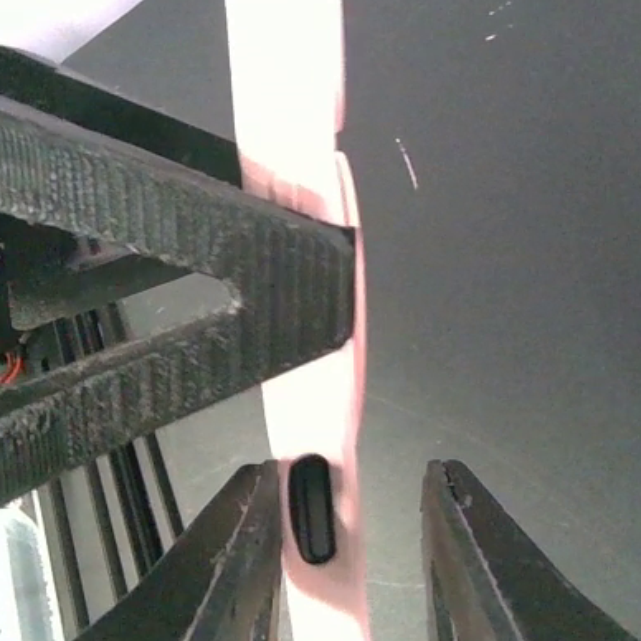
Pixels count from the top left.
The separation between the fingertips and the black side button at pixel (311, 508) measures 0.3 inches.
